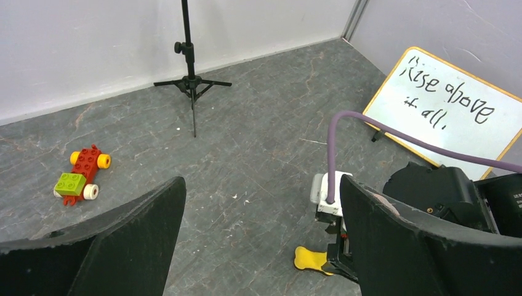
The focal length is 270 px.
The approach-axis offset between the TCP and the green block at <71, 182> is 6 inches.
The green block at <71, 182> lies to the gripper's left.
